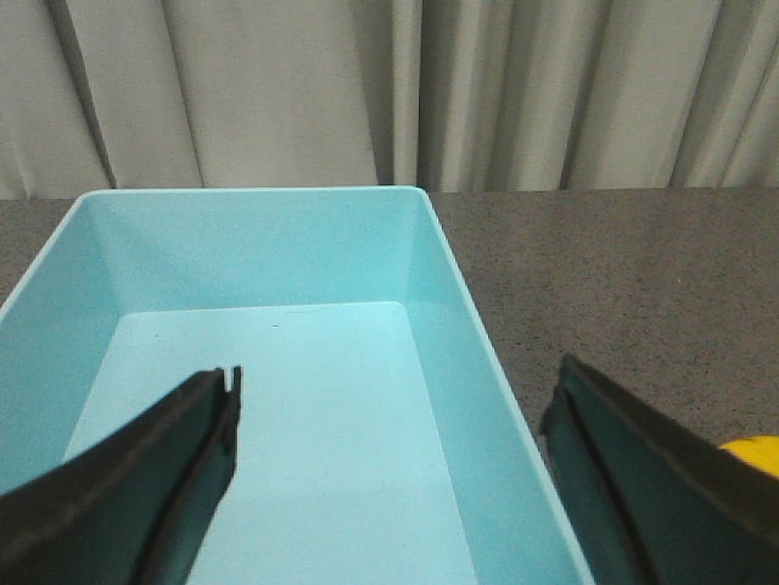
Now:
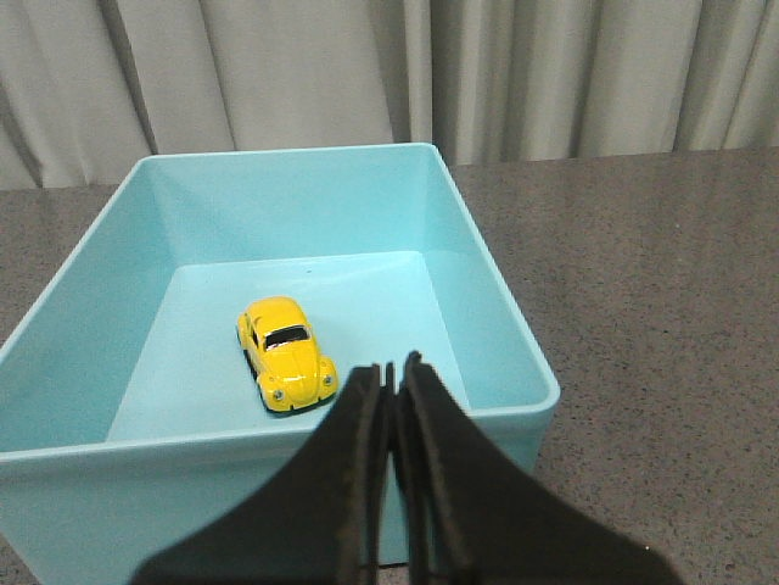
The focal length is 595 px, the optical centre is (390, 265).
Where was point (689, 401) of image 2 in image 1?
hidden
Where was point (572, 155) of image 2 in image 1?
[564, 186]
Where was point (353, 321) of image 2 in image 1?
[325, 394]
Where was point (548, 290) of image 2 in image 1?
[543, 359]
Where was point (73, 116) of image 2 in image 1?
[13, 123]
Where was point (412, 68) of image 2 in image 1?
[398, 87]
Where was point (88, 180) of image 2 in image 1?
[29, 193]
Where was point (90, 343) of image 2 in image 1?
[4, 445]
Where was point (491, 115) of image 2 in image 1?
[480, 139]
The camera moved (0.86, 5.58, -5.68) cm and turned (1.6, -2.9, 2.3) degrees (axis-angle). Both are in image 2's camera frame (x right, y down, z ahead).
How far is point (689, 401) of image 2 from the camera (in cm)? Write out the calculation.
Same point in image 1: hidden, so can't triangulate
Estimated depth: about 37.7 cm
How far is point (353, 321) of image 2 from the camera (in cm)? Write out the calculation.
Same point in image 1: (325, 394)
Lens distortion: small
Without the rotation = (325, 394) rotated by (-1.6, 2.9, -2.3) degrees = (361, 413)
Disparity in y = 413 - 321 = 92 px
Pixels from centre = 413 - 265 = 148 px
Depth = (focal length * move down - pixels from centre * move ahead) / disparity = (595 * 5.58 - 148 * (-5.68)) / 92 = (3320.1 - (-840.64)) / 92 = 4160.74 / 92 = 45.2 cm
